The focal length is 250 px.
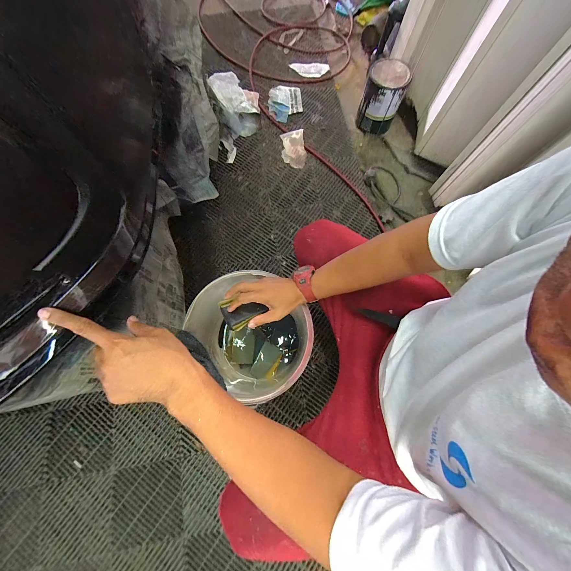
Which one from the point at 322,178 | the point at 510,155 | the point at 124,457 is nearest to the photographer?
the point at 510,155

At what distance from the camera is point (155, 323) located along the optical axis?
55.8cm

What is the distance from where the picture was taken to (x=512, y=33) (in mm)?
604

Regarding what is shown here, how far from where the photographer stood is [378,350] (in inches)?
19.47

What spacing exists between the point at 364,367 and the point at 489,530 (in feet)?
1.014

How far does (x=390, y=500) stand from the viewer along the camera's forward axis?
0.231 m

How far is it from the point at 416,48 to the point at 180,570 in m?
1.807

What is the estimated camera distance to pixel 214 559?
2.279 feet

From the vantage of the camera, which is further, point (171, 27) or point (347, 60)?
point (347, 60)

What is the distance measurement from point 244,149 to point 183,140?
1.710 ft

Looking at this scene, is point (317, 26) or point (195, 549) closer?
point (195, 549)

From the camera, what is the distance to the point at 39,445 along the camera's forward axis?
2.489 feet

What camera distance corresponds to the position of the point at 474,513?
0.652 ft

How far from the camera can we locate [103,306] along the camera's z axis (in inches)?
16.86

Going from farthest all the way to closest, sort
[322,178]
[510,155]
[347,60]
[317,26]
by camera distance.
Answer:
[317,26] > [347,60] > [322,178] > [510,155]

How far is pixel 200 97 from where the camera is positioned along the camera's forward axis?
0.584 meters

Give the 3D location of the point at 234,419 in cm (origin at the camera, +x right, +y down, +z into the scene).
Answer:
(-6.0, 15.8, 29.0)

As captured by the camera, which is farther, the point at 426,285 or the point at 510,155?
the point at 510,155

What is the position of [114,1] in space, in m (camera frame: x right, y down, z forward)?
(-0.265, -0.441, 0.383)

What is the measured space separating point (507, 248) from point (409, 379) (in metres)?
0.221

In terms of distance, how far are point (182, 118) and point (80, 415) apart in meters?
0.933

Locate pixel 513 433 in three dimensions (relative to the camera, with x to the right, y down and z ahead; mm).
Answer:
(181, 117, 195)

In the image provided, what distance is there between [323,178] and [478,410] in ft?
3.203
